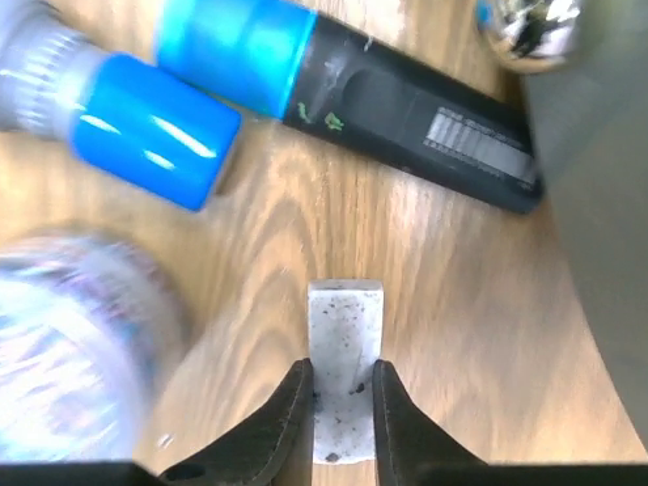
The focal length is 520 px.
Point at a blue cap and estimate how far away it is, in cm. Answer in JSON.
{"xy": [145, 129], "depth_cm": 11.3}
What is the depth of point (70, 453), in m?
0.108
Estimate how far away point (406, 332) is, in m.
0.165
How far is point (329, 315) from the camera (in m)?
0.139
